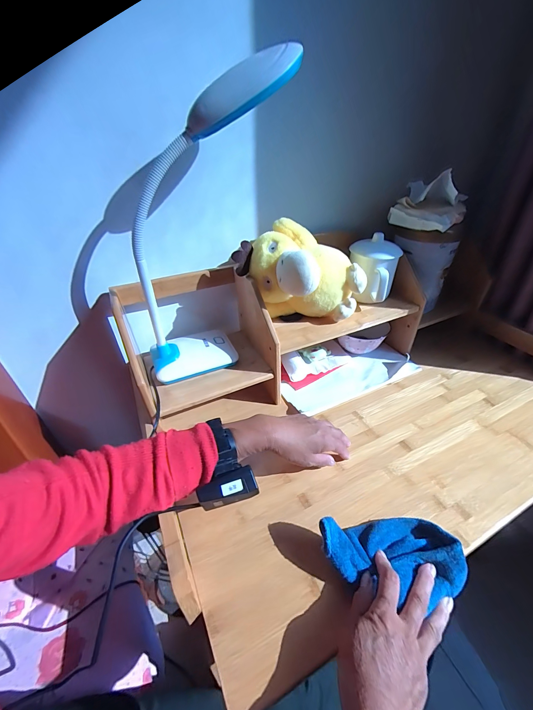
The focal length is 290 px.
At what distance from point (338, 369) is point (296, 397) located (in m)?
0.123

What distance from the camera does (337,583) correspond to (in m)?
0.332

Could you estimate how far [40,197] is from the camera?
35.8cm

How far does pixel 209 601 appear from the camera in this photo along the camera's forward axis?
0.322m

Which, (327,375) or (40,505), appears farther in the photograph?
(327,375)

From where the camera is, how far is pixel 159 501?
322mm

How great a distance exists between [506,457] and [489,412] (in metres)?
0.098

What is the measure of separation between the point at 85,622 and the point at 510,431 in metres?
0.757

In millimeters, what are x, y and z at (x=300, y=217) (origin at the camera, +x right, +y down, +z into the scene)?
(84, -344, 727)

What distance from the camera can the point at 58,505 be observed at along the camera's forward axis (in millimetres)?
269

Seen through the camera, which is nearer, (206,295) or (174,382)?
(174,382)

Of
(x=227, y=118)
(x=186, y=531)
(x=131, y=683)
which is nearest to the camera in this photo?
(x=227, y=118)

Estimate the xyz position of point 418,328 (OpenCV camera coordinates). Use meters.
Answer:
(0.334, -0.059, 0.635)

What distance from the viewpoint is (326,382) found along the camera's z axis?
1.962ft

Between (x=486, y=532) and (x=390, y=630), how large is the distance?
8.05 inches

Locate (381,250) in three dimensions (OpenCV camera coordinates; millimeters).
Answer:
(218, -199, 550)

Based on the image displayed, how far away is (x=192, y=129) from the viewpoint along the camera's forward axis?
1.162 feet

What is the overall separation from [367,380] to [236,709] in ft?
1.608

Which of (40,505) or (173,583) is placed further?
(173,583)

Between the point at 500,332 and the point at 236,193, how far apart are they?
66.5 centimetres

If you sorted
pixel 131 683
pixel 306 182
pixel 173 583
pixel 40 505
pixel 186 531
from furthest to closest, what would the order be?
pixel 306 182 > pixel 131 683 > pixel 186 531 > pixel 173 583 > pixel 40 505

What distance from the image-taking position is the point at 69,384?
557 mm

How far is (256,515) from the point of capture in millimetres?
392
